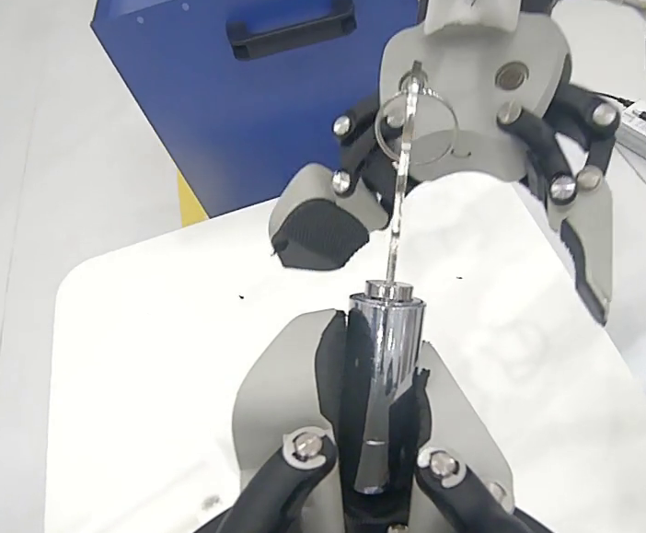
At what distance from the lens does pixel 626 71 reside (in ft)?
5.20

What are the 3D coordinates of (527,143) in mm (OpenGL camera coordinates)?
(74, 45, -162)

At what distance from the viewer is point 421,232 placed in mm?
542

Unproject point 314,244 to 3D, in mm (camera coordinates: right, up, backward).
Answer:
(-4, 9, -203)

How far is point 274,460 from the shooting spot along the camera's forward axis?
8.2cm

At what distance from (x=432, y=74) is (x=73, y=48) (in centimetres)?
274.0

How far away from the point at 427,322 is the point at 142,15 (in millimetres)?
443

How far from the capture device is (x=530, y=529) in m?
0.07

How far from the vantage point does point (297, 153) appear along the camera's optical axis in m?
0.66

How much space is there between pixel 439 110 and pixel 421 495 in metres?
0.15

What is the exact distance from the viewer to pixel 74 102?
212.0 cm

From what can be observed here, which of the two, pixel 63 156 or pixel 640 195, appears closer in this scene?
pixel 640 195

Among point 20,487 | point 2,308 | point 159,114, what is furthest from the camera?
point 2,308

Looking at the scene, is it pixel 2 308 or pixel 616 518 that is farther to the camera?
pixel 2 308

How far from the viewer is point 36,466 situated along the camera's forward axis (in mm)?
1114

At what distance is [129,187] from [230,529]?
1.79 m

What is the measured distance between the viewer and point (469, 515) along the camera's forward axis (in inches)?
2.73

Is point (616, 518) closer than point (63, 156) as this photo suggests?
Yes

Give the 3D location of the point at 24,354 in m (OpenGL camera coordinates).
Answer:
(-0.876, -0.258, -1.342)

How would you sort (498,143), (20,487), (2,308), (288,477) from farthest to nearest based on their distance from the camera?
(2,308)
(20,487)
(498,143)
(288,477)

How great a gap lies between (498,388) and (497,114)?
0.31 meters

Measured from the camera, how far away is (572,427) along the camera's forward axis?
1.190 feet

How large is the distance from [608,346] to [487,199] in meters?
0.23
